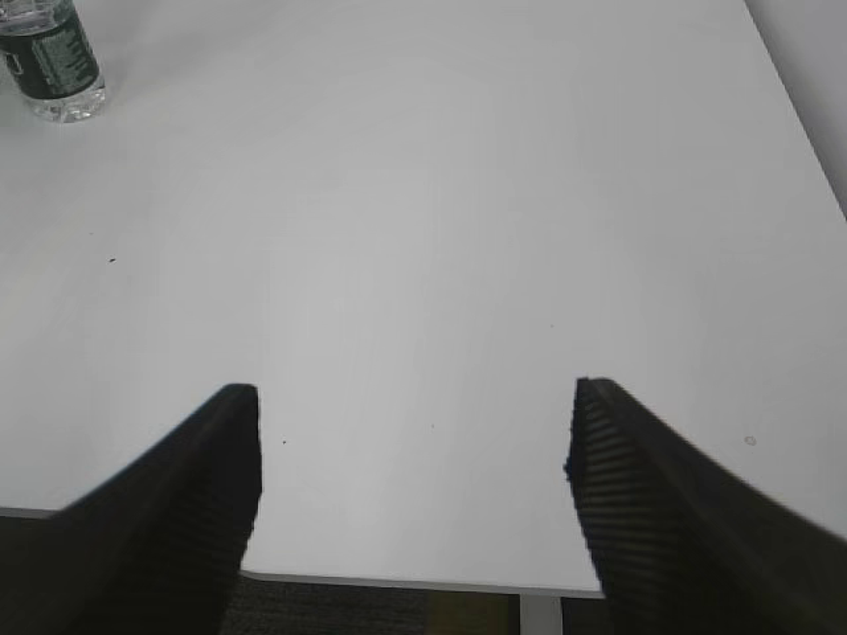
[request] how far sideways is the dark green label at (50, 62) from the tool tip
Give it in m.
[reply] To be in line with the dark green label at (50, 62), the fingertips should slide 0.243 metres to the left.
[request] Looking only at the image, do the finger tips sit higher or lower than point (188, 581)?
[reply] In the image, the finger tips appear higher than point (188, 581).
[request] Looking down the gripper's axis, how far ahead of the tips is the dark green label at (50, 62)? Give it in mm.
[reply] Projected onto the approach axis, the distance from the fingertips to the dark green label at (50, 62) comes to 375 millimetres.
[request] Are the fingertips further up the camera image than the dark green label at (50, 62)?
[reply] No.
